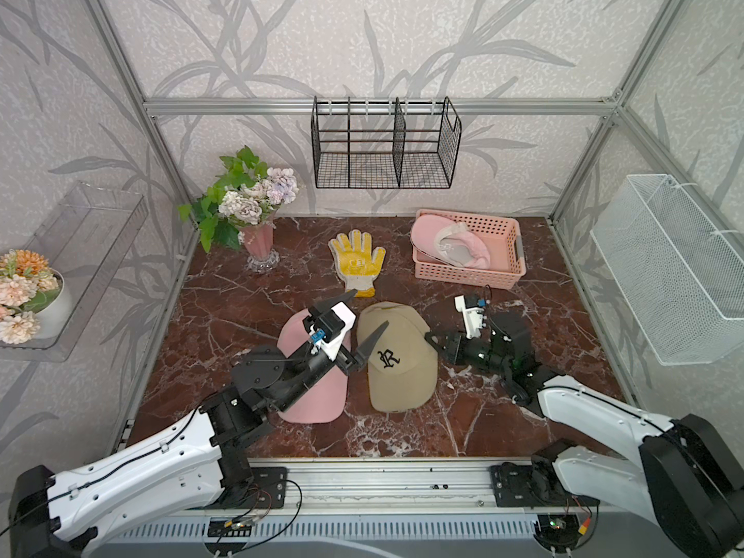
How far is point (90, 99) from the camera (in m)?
0.807
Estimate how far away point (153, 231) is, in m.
1.048
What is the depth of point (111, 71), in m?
0.858
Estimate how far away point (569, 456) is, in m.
0.634
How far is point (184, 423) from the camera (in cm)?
50.2
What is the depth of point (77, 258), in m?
0.779
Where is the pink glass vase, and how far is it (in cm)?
(259, 238), 98.9 cm
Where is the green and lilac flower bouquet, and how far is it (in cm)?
(243, 202), 84.3 cm
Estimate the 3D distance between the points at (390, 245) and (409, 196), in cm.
18.3
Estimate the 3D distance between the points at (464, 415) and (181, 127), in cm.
101.1
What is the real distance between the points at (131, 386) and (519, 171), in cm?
121.2
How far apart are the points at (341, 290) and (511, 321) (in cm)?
49.2
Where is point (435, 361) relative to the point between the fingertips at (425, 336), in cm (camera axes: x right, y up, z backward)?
1.7, -4.8, 2.4
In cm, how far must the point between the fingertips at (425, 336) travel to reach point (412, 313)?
5.9
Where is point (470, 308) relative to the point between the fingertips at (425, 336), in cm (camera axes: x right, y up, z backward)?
8.2, 7.2, 6.0
